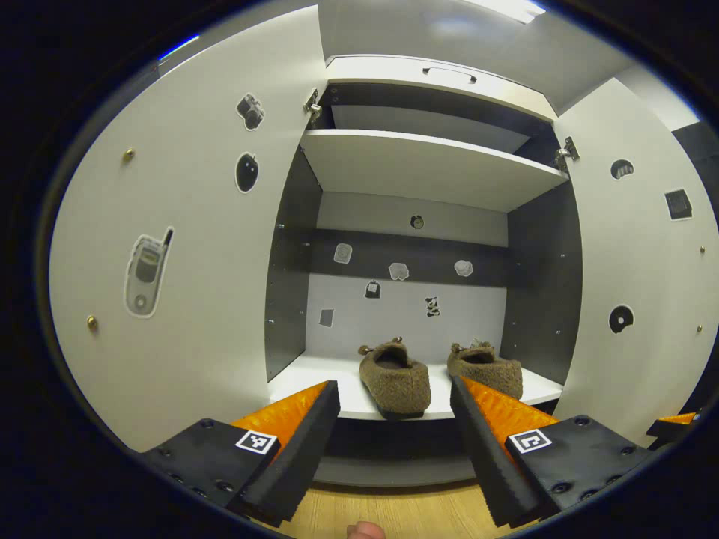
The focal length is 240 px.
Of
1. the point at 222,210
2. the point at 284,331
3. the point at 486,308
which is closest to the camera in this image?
the point at 222,210

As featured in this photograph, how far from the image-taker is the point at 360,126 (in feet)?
1.601

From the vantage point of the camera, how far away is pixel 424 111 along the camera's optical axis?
0.394 metres

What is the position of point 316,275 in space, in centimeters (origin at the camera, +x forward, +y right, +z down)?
(56.5, -10.3, 1.5)

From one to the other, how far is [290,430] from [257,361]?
0.198 m

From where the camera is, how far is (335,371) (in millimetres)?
424

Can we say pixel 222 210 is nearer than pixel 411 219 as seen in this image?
Yes

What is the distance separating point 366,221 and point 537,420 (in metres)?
0.539

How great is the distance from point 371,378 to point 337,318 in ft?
0.902

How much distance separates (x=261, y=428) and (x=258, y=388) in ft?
0.658

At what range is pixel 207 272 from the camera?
0.543 ft

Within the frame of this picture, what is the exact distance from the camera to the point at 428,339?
0.547m

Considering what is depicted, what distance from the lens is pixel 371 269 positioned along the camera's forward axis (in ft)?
1.830

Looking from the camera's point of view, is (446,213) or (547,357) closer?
(547,357)

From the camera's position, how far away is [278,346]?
0.371 metres

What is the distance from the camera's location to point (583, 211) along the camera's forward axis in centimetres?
25.2

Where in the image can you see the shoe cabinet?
(433, 75)

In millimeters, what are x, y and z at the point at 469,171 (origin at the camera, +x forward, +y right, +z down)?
(382, 202, -213)
